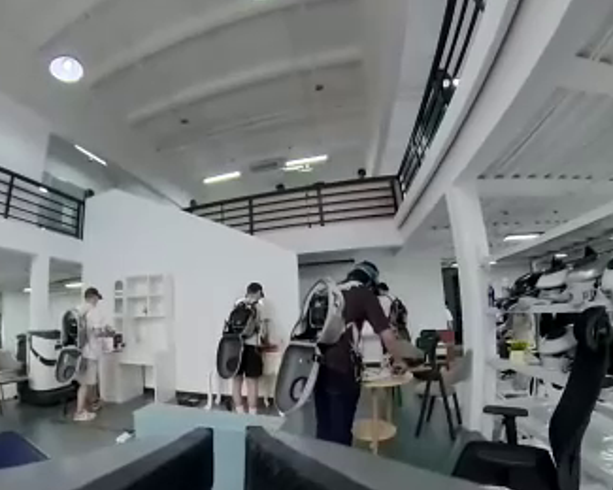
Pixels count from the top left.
The spot at (223, 272) has a depth from the camera of 3.9 metres.
The camera is separated from the hall at (331, 340) by 1.7 metres.
The real-world distance between the spot at (451, 72) and the hall at (331, 340) is approximately 3.2 metres.
The photo places the spot at (366, 66) at a depth of 5.8 metres.
Looking through the camera, the spot at (149, 29) is about 4.1 metres away.
Seen from the camera, the spot at (432, 170) lies at a depth of 3.2 metres.
Looking through the camera, the spot at (153, 300) is about 3.7 metres away.
